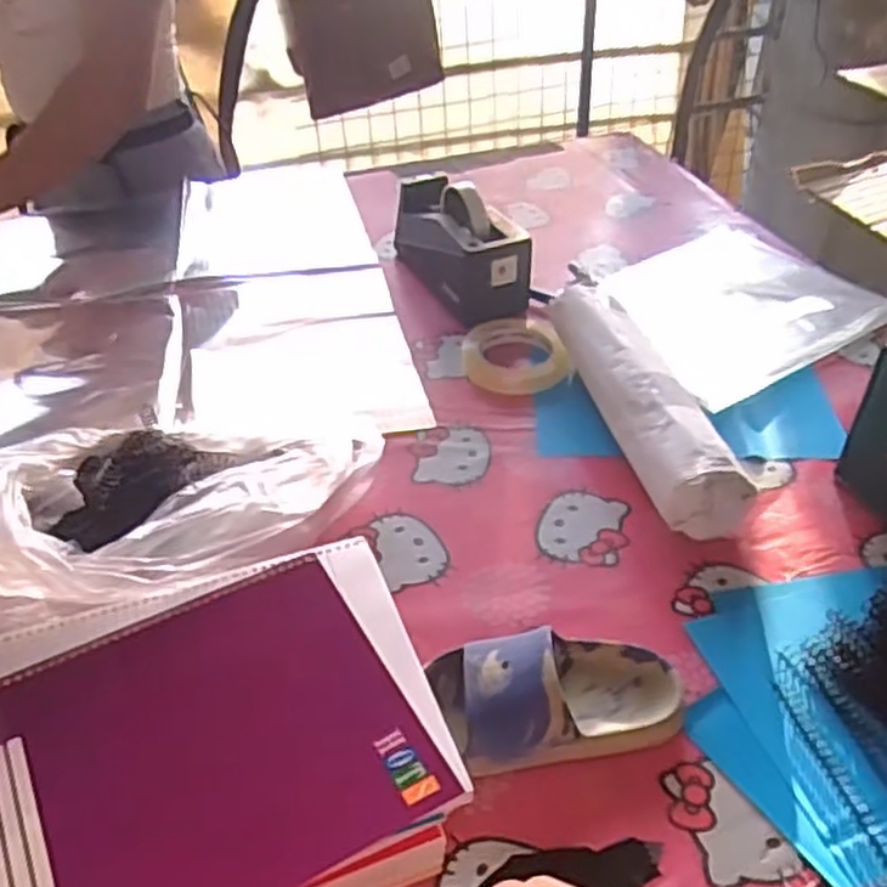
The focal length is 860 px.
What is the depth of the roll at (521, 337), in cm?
86.9
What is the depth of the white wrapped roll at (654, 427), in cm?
76.4
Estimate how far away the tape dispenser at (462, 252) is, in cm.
96.5
